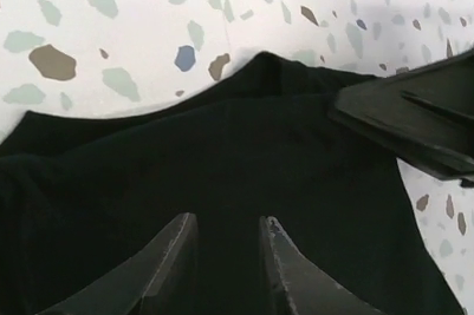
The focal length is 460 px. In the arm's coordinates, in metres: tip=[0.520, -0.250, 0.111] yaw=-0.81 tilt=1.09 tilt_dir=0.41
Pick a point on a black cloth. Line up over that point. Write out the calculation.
Black cloth: at (72, 194)
Going straight down, the gripper lands at: (129, 220)
Error right in the picture ~ -0.027 m
Error up in the picture ~ 0.012 m
Picture right, in the arm's axes = (cos(yaw), sin(yaw)) = (cos(-0.81), sin(-0.81)) = (0.689, -0.724)
Picture up, in the arm's axes = (-sin(yaw), cos(yaw)) = (0.724, 0.689)
Move = error right * picture right + error up * picture up = -0.027 * (0.689, -0.724) + 0.012 * (0.724, 0.689) = (-0.010, 0.028) m
Goal = tip + move = (0.520, -0.250) + (-0.010, 0.028) = (0.510, -0.222) m
Length of the move = sqrt((-0.010)**2 + 0.028**2) = 0.030 m
Already lined up (within 0.02 m)? 0.030 >= 0.02, so no
